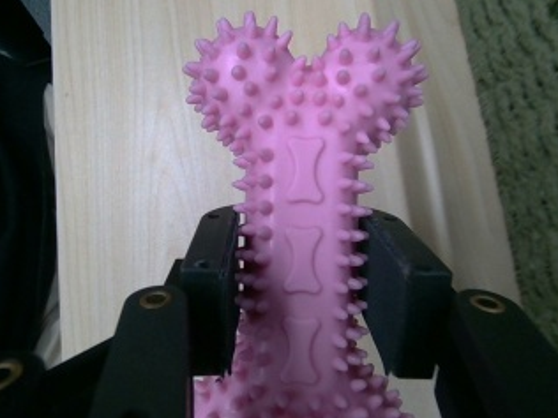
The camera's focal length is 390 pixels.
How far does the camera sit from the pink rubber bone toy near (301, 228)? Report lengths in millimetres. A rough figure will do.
77 mm.
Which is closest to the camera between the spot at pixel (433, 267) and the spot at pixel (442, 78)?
The spot at pixel (433, 267).
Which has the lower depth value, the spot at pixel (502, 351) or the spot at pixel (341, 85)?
The spot at pixel (502, 351).
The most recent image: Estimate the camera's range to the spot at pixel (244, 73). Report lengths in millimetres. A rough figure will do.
78 mm.
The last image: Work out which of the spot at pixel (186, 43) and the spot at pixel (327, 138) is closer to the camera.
The spot at pixel (327, 138).
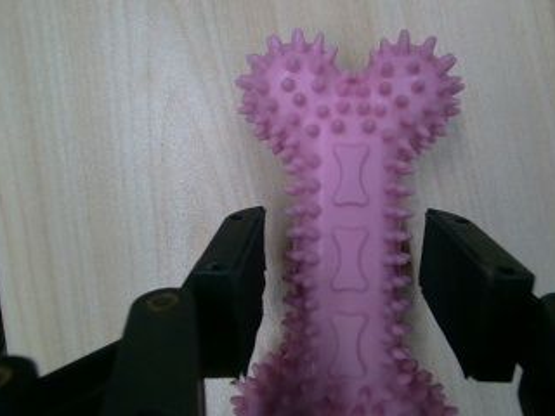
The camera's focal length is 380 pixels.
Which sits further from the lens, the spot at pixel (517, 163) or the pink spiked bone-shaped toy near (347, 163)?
The spot at pixel (517, 163).
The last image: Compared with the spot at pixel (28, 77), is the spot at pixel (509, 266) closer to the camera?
Yep.
